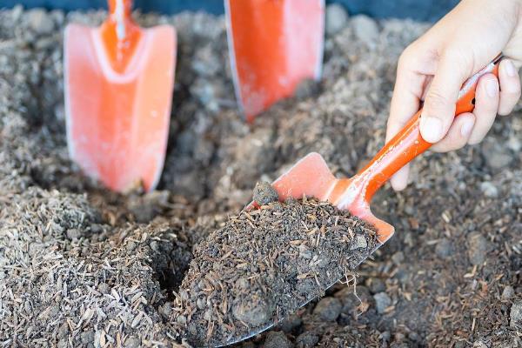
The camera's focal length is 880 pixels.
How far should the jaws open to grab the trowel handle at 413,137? 0.021 metres
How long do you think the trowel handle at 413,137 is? 0.129 metres
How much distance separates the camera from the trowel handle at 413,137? 0.581 metres
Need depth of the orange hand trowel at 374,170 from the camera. 0.594 metres
